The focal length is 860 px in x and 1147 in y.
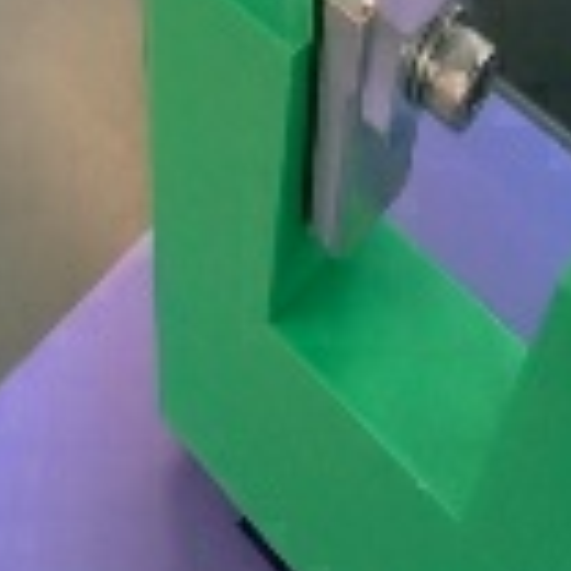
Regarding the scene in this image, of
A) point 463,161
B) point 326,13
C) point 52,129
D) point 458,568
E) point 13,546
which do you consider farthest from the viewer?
point 52,129

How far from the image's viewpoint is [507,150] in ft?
0.843

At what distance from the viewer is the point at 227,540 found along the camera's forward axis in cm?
19.8

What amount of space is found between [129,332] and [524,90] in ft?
0.660

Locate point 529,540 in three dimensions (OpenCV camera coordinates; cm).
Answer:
(3.5, 2.8, 12.6)

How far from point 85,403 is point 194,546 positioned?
4.0 centimetres

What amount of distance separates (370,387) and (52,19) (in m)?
0.248

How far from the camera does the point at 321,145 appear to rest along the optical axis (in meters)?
0.130

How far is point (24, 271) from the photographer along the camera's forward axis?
292 millimetres

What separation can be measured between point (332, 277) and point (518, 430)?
0.048 metres

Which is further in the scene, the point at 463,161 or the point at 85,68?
the point at 85,68

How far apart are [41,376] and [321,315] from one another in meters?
0.092

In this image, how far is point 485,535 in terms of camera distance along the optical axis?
0.438 feet

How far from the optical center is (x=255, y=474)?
17.9 centimetres

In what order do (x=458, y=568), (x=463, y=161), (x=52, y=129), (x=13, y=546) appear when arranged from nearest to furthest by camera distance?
(x=458, y=568), (x=13, y=546), (x=463, y=161), (x=52, y=129)

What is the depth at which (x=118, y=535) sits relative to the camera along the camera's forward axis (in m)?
0.196

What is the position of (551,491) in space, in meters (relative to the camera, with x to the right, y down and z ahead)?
(0.036, 0.021, 0.119)

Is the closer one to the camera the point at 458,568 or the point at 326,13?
the point at 326,13

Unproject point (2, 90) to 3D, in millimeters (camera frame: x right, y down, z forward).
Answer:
(-111, -57, 329)

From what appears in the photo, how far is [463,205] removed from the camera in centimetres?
24.7

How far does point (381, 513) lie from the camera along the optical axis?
0.496ft

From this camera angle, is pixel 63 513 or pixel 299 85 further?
pixel 63 513

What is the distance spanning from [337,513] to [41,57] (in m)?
0.229
